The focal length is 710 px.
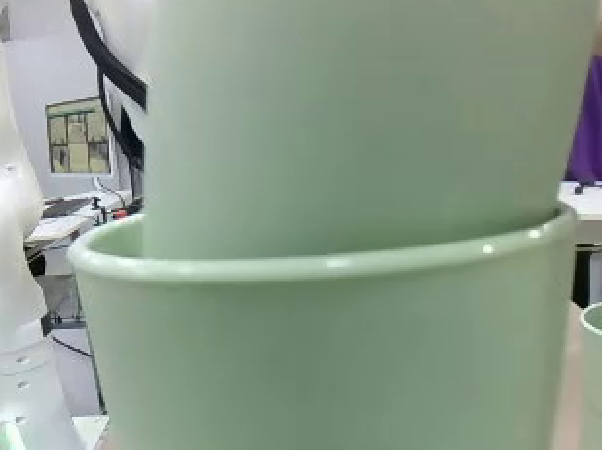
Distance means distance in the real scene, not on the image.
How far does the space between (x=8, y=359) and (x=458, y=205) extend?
835 mm

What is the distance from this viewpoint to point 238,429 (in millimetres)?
76

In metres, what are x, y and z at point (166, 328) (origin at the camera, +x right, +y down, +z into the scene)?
(-0.015, 0.011, 0.075)

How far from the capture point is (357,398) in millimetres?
73

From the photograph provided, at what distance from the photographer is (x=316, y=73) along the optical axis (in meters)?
0.072

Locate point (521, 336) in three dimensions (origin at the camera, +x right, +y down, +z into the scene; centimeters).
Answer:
(2.6, 1.2, 7.8)

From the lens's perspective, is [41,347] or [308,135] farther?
[41,347]

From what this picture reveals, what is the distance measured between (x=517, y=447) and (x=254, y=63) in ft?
0.187

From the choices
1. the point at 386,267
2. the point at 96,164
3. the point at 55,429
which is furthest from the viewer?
the point at 96,164

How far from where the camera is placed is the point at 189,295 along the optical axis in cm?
7.2

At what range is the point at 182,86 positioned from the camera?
0.266 feet

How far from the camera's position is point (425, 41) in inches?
2.76

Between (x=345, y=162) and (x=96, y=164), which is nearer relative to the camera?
(x=345, y=162)

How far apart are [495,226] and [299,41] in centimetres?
3.0

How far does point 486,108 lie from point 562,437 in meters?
0.596

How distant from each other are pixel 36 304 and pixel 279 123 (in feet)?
2.734

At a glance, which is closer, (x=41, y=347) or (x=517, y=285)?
(x=517, y=285)

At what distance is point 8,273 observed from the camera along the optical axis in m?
0.782

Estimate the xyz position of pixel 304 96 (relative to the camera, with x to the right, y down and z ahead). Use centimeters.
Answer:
(0.0, -1.4, 7.3)

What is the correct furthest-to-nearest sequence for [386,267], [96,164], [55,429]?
[96,164]
[55,429]
[386,267]

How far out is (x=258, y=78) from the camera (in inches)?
2.93

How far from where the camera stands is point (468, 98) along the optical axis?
0.073 meters
